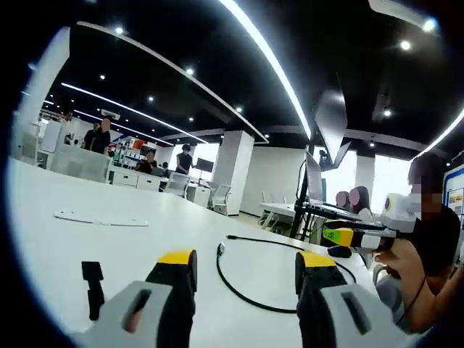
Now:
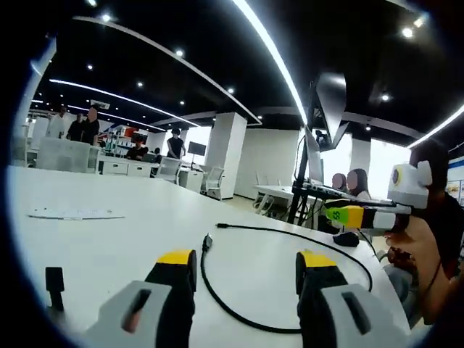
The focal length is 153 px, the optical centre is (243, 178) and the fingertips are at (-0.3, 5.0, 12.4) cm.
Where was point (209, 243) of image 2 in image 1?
[222, 249]
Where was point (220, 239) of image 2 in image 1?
[231, 249]
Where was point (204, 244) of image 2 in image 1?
[218, 250]
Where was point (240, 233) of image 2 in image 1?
[247, 244]
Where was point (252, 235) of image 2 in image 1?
[258, 247]
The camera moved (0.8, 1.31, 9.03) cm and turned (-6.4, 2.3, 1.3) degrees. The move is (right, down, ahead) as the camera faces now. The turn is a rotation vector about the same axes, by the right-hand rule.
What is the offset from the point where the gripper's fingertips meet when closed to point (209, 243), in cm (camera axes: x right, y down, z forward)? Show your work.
In image 1: (222, 249)
Lens distortion: too large to triangulate
Depth ~ 27.1 cm
Right of the camera ~ -6.6 cm
Down from the camera ~ 12.6 cm
Offset = (right, down, depth) - fingertips = (-6.6, 12.6, 27.1) - (-0.3, 5.0, 12.4) = (-6.3, 7.6, 14.7) cm
Between the fingers? no
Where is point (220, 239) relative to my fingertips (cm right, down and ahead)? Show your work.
In image 1: (231, 249)
Lens distortion: too large to triangulate
Depth ~ 31.8 cm
Right of the camera ~ -5.0 cm
Down from the camera ~ 13.6 cm
Offset = (right, down, depth) - fingertips = (-5.0, 13.6, 31.8) - (-0.3, 5.0, 12.4) = (-4.7, 8.6, 19.4) cm
Between the fingers? no
